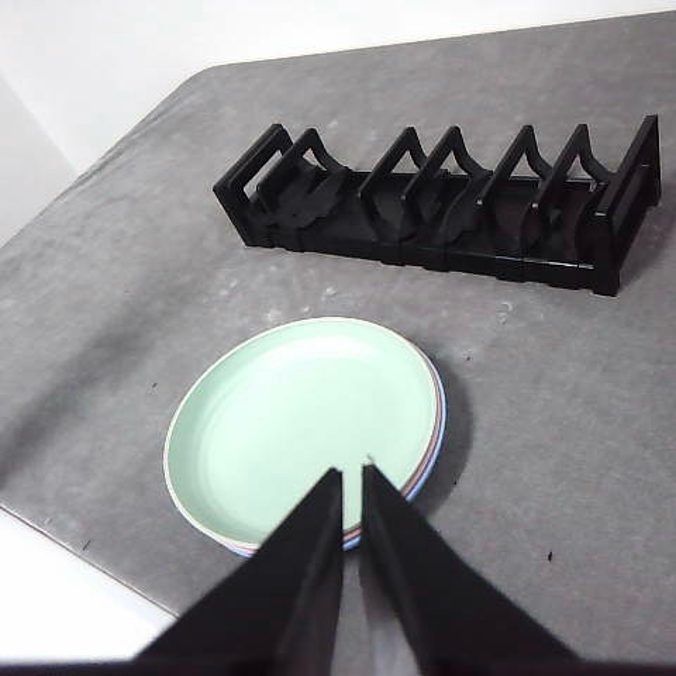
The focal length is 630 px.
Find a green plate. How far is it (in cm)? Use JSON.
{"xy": [317, 395], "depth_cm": 50.0}
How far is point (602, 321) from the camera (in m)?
0.467
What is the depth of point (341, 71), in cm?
93.5
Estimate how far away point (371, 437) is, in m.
0.455
